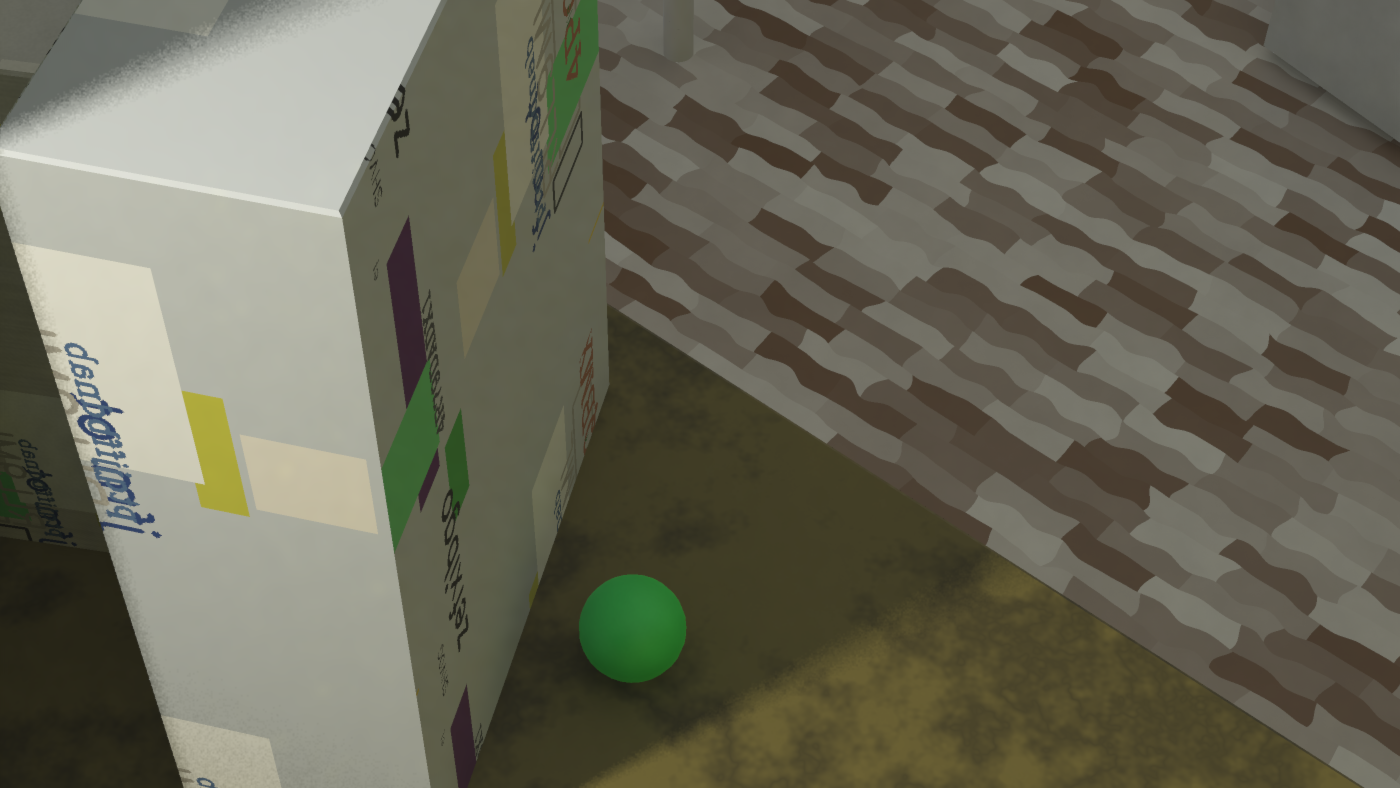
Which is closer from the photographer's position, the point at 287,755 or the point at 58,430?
the point at 287,755

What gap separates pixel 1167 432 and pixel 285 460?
4.765ft

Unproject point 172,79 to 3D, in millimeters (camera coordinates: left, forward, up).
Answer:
(94, 406, 56)

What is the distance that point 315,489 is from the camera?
0.447 m

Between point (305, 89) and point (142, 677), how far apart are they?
0.234m

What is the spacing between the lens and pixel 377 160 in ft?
1.307

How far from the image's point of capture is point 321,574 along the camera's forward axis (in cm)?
47.0

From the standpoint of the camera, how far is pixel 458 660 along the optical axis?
0.531 meters

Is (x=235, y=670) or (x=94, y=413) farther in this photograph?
(x=235, y=670)

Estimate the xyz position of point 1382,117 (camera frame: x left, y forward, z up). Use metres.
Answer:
(-0.608, 2.031, 0.246)

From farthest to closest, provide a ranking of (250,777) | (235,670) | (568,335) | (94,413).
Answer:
1. (568,335)
2. (250,777)
3. (235,670)
4. (94,413)

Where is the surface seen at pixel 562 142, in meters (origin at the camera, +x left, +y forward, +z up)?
(0.032, 0.536, 0.059)

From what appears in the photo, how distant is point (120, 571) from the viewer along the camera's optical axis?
488 mm

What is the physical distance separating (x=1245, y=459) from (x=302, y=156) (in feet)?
4.922

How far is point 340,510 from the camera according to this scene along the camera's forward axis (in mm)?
451

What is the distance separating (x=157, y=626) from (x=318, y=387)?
107 mm

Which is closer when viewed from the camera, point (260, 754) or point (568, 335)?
point (260, 754)

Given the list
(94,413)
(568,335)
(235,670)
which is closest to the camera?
(94,413)

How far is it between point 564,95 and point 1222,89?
1651 mm

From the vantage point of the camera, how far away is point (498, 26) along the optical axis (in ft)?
1.512

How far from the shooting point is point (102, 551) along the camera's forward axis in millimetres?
612

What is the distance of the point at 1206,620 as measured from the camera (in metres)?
1.705

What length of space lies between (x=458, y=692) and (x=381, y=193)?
0.557 feet
